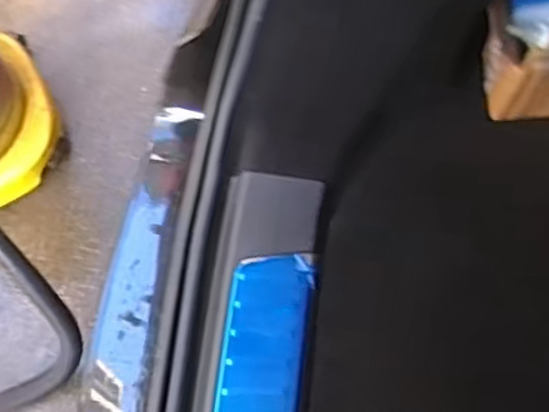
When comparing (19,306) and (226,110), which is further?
(19,306)

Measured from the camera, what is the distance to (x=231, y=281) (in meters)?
0.616

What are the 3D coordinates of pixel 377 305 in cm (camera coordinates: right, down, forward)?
(9.0, 8.7, 60.8)

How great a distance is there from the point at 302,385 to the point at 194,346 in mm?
99

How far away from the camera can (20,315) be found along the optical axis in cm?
133.2

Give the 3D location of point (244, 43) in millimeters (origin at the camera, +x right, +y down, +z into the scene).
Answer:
(-24, -135, 590)

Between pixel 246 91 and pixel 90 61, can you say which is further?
pixel 90 61

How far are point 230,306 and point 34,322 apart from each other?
2.774ft

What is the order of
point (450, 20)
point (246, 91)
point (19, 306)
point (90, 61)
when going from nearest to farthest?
point (450, 20)
point (246, 91)
point (19, 306)
point (90, 61)

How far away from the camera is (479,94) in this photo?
2.239 ft

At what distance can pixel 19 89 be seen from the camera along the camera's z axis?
139.1cm

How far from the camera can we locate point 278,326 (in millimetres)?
596

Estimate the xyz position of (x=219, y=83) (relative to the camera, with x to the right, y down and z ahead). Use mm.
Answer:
(-48, -109, 631)

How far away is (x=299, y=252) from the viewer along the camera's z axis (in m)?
0.624

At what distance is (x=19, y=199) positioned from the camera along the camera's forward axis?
4.587 feet

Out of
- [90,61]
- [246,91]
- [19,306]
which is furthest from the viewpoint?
[90,61]

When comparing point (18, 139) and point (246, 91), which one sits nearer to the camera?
point (246, 91)

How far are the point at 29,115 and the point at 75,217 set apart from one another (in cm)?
21.4

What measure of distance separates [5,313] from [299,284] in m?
0.900

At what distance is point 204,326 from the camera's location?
24.05 inches

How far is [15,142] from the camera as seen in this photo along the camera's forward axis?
4.457 ft

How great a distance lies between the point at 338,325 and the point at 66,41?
3.707 feet

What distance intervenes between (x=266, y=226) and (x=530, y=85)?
0.866 ft
